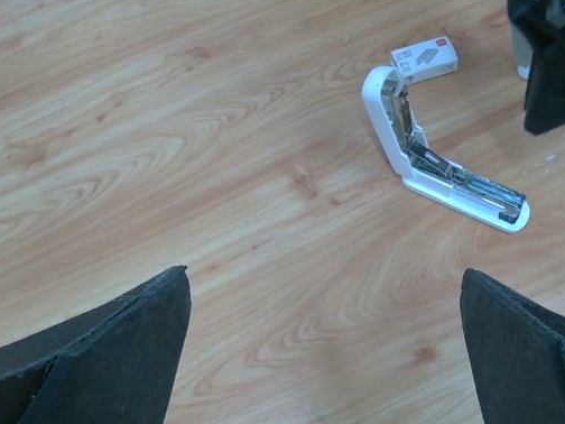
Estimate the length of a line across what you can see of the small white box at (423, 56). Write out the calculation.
Real size ~ 3.3 cm
Opposite edges: (420, 43), (430, 78)
Size in pixels = sqrt((430 - 420)**2 + (78 - 43)**2) = 36 px
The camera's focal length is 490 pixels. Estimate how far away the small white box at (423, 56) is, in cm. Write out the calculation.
Depth = focal length * real size / size in pixels = 490 * 3.3 / 36 = 44.9 cm
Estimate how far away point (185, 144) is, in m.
0.440
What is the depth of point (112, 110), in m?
0.460
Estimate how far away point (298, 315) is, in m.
0.376
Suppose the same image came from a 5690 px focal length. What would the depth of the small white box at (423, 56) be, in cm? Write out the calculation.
Depth = focal length * real size / size in pixels = 5690 * 3.3 / 36 = 521.6 cm
